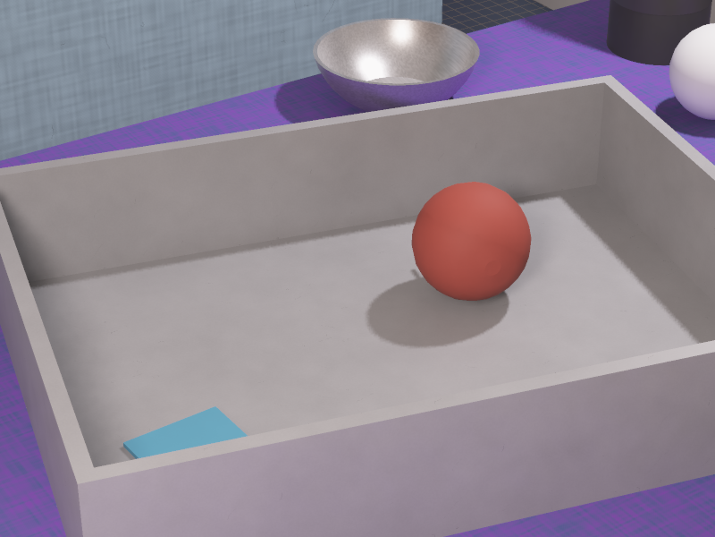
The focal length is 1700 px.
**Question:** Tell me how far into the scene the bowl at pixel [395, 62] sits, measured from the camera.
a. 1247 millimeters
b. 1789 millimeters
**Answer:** a.

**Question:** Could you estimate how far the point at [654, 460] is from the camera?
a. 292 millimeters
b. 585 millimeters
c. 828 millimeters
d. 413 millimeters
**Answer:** c.

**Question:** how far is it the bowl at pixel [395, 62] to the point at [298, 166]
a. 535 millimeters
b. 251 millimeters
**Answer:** b.

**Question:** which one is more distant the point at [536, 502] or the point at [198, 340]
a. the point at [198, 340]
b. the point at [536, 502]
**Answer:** a.

